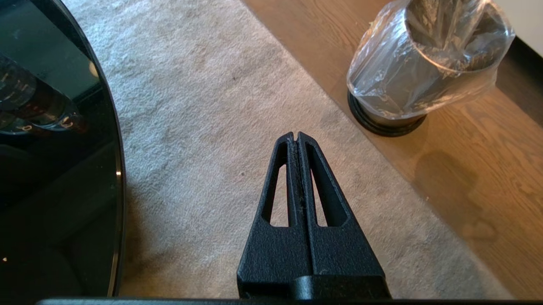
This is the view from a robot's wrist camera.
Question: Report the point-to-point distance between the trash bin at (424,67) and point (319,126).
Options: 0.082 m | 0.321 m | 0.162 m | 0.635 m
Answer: 0.321 m

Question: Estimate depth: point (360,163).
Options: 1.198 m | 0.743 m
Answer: 0.743 m

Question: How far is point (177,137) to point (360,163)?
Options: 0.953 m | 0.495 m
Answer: 0.495 m

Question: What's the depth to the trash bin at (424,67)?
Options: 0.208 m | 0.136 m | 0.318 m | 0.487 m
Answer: 0.487 m

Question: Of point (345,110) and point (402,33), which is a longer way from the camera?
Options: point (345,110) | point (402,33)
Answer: point (345,110)

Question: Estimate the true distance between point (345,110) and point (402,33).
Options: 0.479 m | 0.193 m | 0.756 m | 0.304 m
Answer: 0.304 m

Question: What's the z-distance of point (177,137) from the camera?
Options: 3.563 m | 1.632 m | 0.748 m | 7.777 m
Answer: 0.748 m

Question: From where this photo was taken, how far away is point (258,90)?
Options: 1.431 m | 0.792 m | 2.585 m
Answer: 0.792 m

